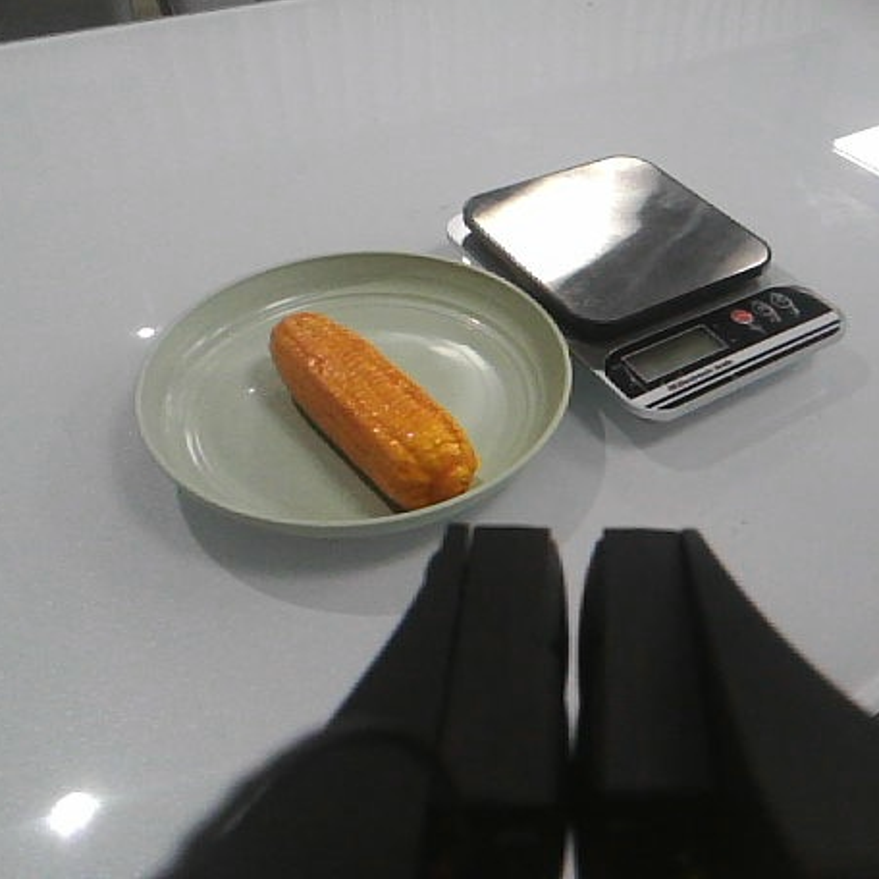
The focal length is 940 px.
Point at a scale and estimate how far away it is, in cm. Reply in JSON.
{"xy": [665, 299], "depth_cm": 48.6}
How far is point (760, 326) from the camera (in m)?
0.496
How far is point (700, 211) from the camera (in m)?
0.558
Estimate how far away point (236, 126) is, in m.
0.691
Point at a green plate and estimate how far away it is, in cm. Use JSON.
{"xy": [220, 425], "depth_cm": 43.4}
